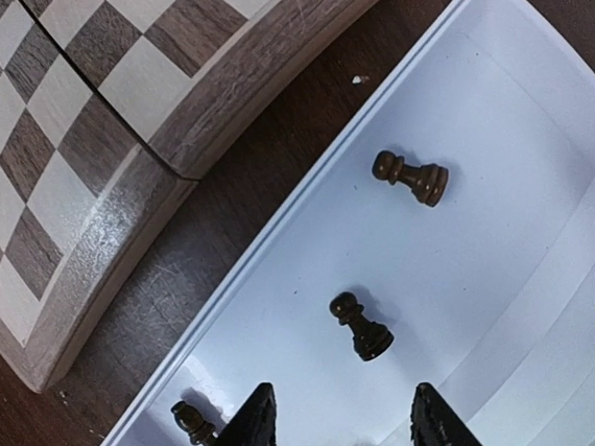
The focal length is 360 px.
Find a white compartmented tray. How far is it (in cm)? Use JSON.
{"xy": [518, 292], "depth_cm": 14.5}
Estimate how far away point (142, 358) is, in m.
0.142
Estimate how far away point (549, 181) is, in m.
0.142
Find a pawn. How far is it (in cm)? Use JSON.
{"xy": [428, 179], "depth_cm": 12.6}
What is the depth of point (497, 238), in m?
0.143
